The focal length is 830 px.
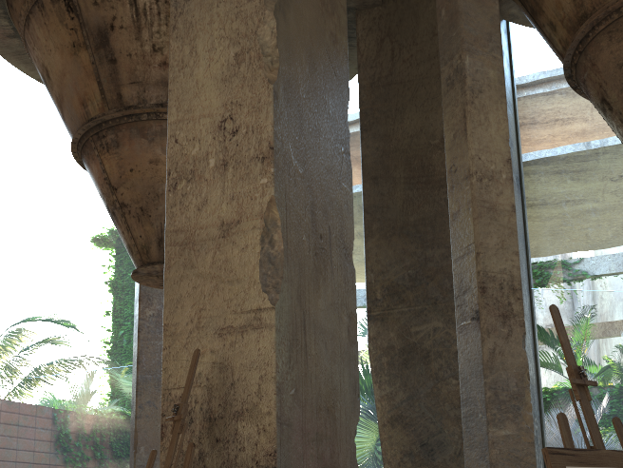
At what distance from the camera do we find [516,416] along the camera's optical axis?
4827 mm

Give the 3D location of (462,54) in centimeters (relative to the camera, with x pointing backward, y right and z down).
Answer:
(-559, 100, -117)

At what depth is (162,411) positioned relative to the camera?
4038 millimetres

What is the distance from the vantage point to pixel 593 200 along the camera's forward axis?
45.2 m

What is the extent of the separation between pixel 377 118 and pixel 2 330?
17.7 meters

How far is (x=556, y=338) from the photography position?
46.1 meters

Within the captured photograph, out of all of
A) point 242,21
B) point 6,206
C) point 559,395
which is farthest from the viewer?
point 559,395

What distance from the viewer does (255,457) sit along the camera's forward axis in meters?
3.76

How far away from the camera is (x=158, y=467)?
9155 mm

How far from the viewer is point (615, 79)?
631 cm

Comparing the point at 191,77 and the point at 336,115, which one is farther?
the point at 336,115

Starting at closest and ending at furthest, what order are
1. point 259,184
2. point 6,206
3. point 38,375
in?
1. point 259,184
2. point 6,206
3. point 38,375

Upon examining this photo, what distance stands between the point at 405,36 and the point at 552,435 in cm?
3297

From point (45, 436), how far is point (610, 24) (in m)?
32.1

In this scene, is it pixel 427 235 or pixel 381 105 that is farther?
pixel 381 105

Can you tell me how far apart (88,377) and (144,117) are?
110ft

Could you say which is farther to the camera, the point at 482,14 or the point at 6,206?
the point at 6,206

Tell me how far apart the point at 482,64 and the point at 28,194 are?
2085 centimetres

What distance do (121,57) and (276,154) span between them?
147 inches

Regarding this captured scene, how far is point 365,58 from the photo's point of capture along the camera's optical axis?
845 centimetres

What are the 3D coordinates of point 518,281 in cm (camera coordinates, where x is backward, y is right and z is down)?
(-515, 129, 29)

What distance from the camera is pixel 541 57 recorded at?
22469mm

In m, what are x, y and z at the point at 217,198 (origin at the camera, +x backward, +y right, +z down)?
(-4.28, -0.47, -0.17)
